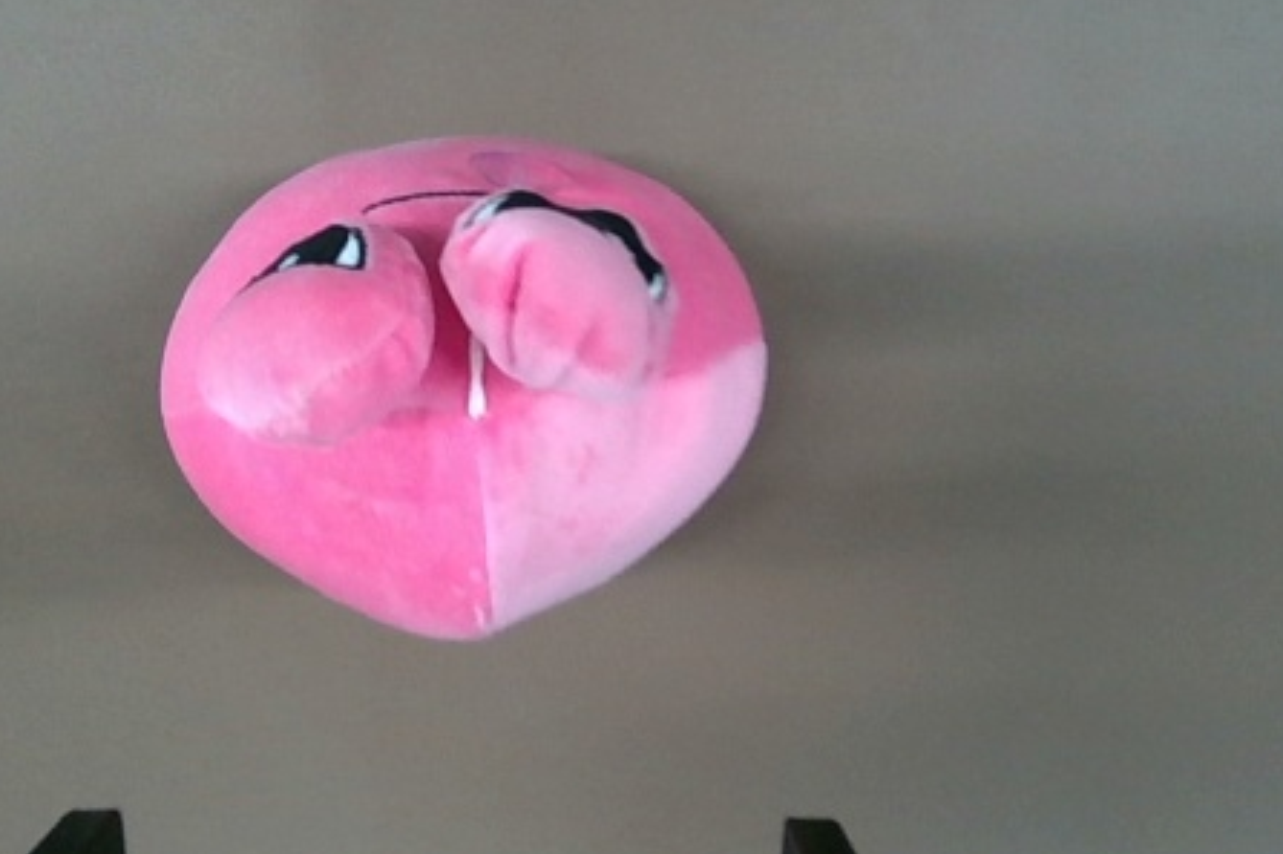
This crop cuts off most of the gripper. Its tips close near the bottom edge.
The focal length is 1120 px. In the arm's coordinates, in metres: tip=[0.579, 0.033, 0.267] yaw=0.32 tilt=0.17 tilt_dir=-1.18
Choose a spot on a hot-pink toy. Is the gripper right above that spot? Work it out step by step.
Hot-pink toy: pixel (464, 366)
Where the gripper would land: (485, 533)
Gap right in the picture ≈ -0.004 m
Gap up in the picture ≈ 0.046 m
Picture right, in the arm's axes = (cos(yaw), sin(yaw)) = (cos(0.32), sin(0.32)) = (0.949, 0.315)
Picture up, in the arm's axes = (-sin(yaw), cos(yaw)) = (-0.315, 0.949)
Move = gap right * picture right + gap up * picture up = -0.004 * (0.949, 0.315) + 0.046 * (-0.315, 0.949) = (-0.018, 0.042) m
Goal = tip + move = (0.579, 0.033) + (-0.018, 0.042) = (0.561, 0.075) m
Length of the move = sqrt((-0.018)^2 + 0.042^2) = 0.046 m
Lined up (within 0.02 m)? 0.046 >= 0.02, so no
